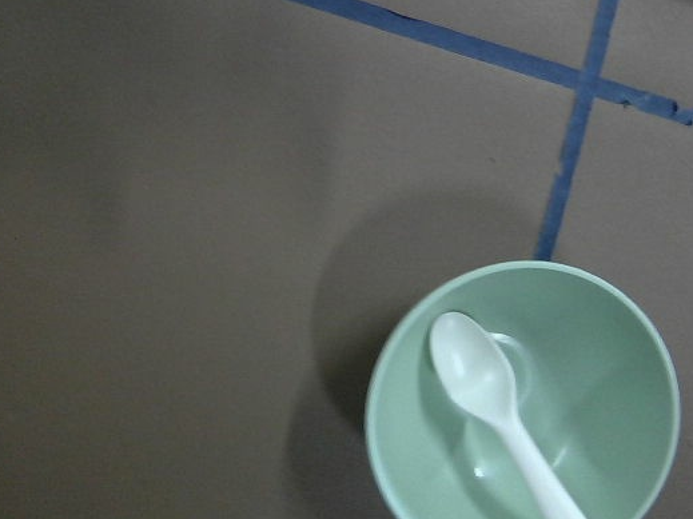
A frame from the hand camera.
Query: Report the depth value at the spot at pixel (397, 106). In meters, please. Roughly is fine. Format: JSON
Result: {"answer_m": 0.30}
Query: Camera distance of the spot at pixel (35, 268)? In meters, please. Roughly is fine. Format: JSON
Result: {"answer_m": 0.29}
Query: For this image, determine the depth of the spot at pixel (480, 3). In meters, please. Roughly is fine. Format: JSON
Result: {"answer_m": 0.30}
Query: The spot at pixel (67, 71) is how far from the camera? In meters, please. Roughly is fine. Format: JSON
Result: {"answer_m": 0.28}
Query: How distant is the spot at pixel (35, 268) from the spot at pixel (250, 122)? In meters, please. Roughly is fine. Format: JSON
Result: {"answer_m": 0.12}
